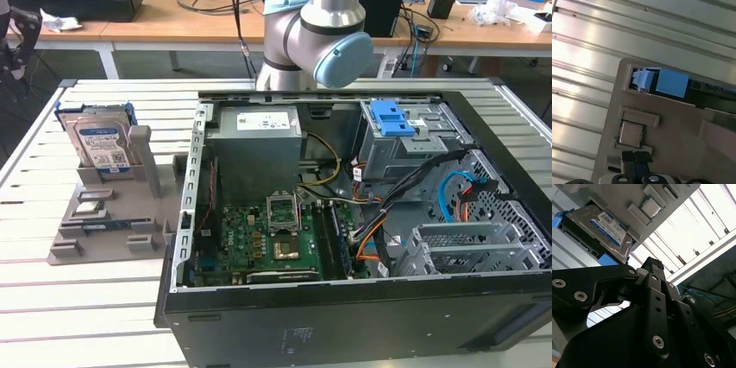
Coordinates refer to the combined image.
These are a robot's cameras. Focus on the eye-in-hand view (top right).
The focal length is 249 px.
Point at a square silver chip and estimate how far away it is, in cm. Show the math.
Position in the image: (630, 132)
Edges: (628, 146), (633, 122)
Size in the image = √((633 − 628)² + (146 − 122)²) = 25 px
Physical size ≈ 3.3 cm
Depth = focal length × physical size ÷ size in the image = 249 × 3.3 ÷ 25 = 32.9 cm
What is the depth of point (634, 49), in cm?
37.9
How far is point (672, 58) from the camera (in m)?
0.379
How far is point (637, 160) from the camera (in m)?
0.146
